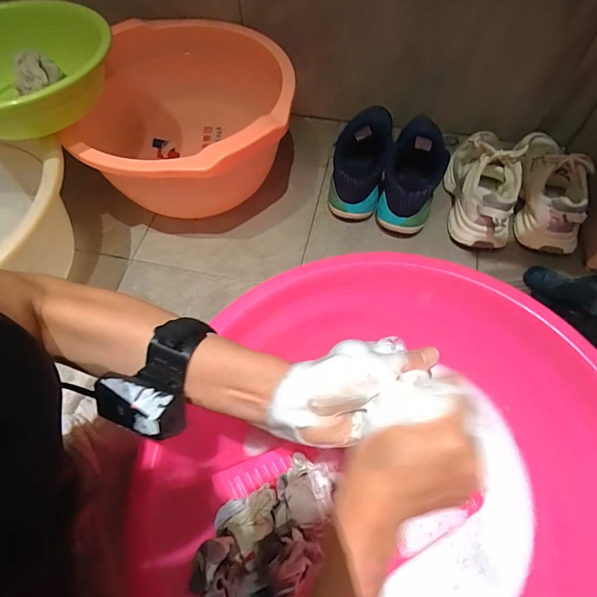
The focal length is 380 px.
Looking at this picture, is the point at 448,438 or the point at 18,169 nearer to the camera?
the point at 448,438

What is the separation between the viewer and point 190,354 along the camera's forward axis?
0.295 metres

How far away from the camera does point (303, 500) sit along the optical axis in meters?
0.358

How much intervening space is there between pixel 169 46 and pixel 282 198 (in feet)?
1.182

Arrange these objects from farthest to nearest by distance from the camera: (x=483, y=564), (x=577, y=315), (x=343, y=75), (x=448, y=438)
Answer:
(x=343, y=75), (x=577, y=315), (x=483, y=564), (x=448, y=438)

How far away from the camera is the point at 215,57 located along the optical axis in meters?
0.742

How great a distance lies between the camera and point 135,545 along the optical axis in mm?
335

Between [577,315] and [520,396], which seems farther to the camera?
[577,315]

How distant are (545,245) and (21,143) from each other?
2.953 feet

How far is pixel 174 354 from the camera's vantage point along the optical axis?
0.964 ft

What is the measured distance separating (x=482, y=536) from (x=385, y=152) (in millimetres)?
575

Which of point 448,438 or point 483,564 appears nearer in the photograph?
point 448,438

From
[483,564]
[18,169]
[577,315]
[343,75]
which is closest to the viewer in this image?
[483,564]

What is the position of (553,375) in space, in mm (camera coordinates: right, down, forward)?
(299, 91, 451)

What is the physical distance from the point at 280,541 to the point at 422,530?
0.174 m

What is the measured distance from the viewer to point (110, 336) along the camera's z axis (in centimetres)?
30.2

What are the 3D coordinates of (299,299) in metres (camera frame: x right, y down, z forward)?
(0.002, 0.002, 0.476)

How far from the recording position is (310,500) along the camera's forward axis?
0.358 meters

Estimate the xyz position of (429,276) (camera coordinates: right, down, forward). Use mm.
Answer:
(164, -28, 480)

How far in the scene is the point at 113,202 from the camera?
2.431 feet

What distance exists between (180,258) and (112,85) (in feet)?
1.206

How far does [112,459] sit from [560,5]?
3.187 feet

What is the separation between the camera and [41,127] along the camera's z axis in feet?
1.786
